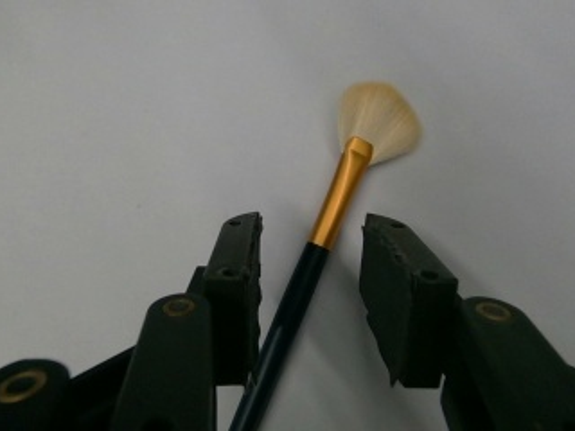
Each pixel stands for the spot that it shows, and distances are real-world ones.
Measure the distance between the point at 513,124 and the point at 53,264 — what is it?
0.508ft

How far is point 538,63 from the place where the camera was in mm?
124

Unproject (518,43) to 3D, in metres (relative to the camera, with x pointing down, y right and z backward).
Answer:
(-0.055, 0.073, -0.126)

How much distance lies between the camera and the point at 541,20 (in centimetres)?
12.7

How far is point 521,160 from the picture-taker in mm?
119

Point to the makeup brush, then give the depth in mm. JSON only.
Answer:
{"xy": [333, 216], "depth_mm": 115}

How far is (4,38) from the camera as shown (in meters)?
0.151

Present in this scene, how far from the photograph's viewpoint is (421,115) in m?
0.125

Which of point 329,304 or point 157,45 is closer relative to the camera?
point 329,304

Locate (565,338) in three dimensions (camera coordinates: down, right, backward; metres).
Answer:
(0.033, 0.075, -0.107)

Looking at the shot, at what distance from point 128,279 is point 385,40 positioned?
11.6cm

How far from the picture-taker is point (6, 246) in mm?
132

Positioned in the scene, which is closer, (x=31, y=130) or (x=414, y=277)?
(x=414, y=277)

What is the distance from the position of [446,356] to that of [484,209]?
6.1 centimetres

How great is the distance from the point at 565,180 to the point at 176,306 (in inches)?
4.49

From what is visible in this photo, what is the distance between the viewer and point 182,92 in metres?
0.136

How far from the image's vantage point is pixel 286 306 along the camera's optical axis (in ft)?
0.371

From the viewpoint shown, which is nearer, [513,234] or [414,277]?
[414,277]
